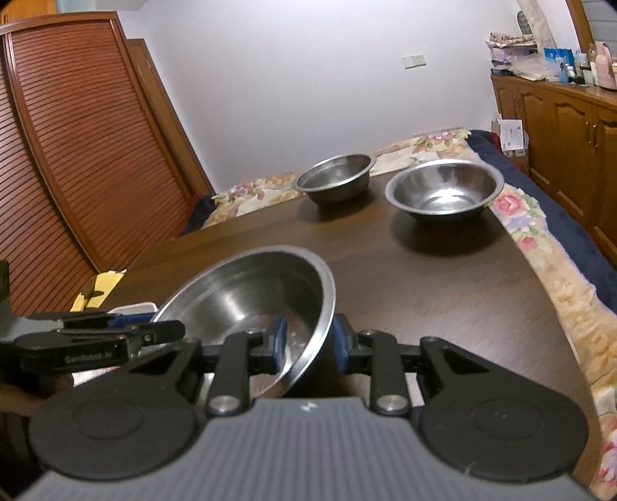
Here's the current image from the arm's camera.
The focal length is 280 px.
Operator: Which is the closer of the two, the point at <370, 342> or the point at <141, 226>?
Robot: the point at <370, 342>
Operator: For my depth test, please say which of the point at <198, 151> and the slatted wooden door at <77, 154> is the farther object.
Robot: the point at <198, 151>
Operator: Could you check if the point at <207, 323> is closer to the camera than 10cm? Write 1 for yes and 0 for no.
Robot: 0
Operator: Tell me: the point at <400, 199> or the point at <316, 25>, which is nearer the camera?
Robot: the point at <400, 199>
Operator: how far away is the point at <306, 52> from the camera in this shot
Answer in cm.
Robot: 169.3cm
